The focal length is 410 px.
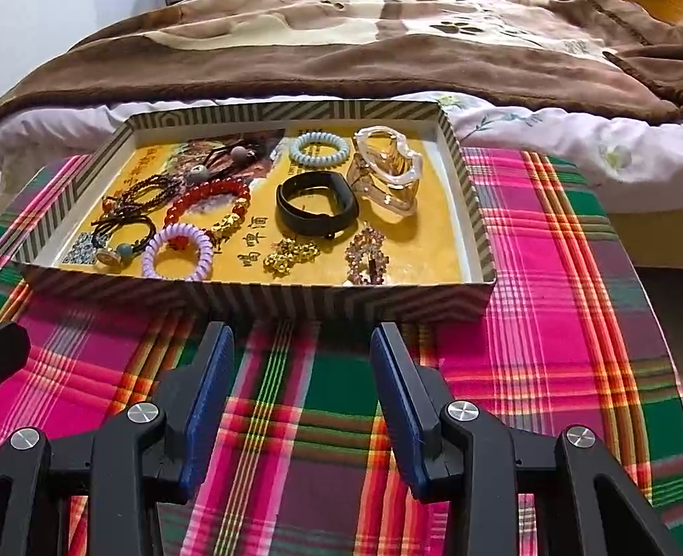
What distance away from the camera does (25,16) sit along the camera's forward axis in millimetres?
978

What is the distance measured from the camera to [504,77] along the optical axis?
64.4 cm

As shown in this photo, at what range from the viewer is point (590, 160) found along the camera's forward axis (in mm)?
492

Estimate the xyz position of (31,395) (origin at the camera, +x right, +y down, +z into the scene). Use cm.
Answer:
(-19.0, 8.1, 19.4)

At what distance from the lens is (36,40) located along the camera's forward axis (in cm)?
108.3

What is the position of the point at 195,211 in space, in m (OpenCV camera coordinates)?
(-0.114, -0.051, 0.303)

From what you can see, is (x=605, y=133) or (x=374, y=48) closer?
(x=605, y=133)

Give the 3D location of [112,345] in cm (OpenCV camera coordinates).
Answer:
(-14.1, 4.6, 22.4)

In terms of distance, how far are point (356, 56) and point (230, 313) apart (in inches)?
24.15

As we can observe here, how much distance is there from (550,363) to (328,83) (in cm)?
52.1

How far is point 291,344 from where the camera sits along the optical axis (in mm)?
228

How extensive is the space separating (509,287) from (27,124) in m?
0.78

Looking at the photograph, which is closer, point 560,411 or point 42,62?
point 560,411

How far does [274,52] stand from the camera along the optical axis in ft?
2.31

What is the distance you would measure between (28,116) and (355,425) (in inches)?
29.63

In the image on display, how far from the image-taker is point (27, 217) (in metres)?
0.32

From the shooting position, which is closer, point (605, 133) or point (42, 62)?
point (605, 133)

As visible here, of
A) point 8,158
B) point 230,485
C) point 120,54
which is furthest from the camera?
point 120,54

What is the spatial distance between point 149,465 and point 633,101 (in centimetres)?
88.5

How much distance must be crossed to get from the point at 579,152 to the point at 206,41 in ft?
2.49

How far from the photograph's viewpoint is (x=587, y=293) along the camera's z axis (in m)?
0.24

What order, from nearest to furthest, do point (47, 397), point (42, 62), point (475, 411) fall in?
point (475, 411) < point (47, 397) < point (42, 62)

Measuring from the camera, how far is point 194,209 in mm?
304
